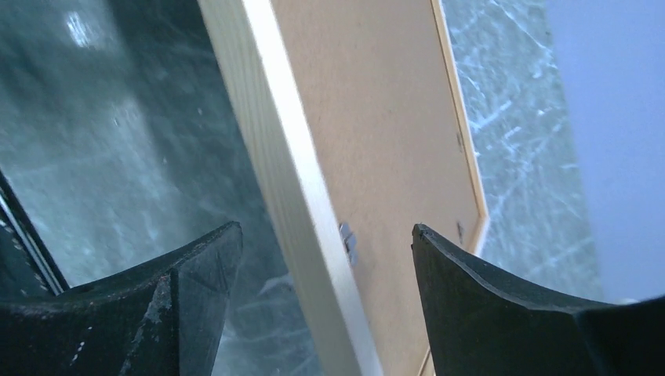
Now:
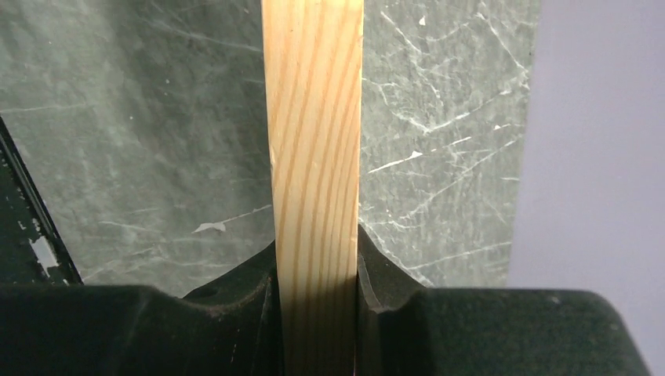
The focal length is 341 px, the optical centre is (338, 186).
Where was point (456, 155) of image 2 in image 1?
[511, 149]
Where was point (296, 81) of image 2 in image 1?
moved
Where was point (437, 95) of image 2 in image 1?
[477, 87]
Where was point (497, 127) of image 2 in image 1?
[541, 112]
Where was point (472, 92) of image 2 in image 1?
[507, 79]
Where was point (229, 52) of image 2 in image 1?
hidden
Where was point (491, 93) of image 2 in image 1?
[524, 78]
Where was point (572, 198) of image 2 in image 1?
[650, 166]
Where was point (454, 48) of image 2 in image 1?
[479, 37]
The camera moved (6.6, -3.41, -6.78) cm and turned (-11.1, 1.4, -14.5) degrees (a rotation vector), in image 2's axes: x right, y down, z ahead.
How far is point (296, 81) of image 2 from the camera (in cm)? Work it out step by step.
Match in image 1: it moved, so can't triangulate
Depth by eye ≈ 7.8 cm
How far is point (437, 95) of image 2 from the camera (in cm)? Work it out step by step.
Match in image 1: (477, 87)
Lens distortion: small
Corrected for the turn = (477, 87) rotated by (11.1, -1.4, 14.5) degrees = (507, 53)
Shift in x = 507 - 437 = 70 px
Pixels from centre = 507 - 338 = 169 px
Depth = (focal length × move right - pixels from centre × move ahead) / shift = (341 × 6.6 - 169 × (-6.78)) / 70 = (2250.6 - (-1145.82)) / 70 = 3396.42 / 70 = 48.5 cm
